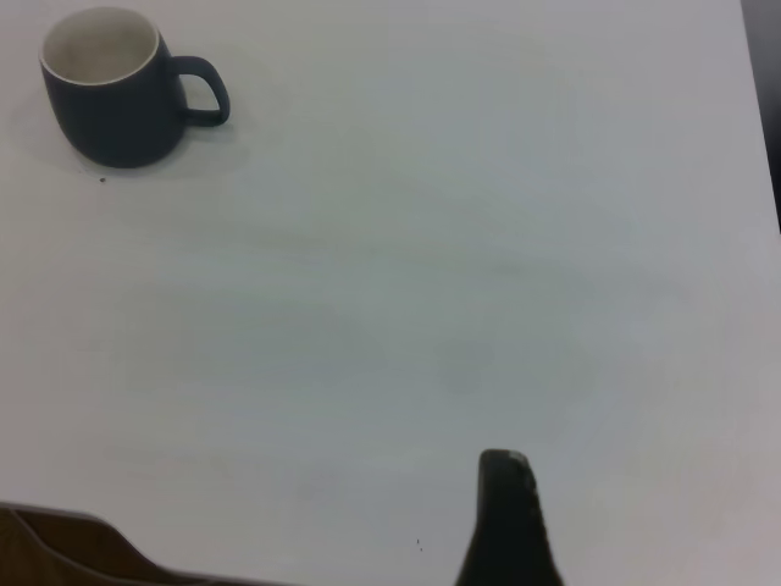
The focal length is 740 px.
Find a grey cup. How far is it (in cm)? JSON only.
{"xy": [116, 88], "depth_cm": 50.0}
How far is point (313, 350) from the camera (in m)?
0.510
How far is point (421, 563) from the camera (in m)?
0.447
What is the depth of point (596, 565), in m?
0.449
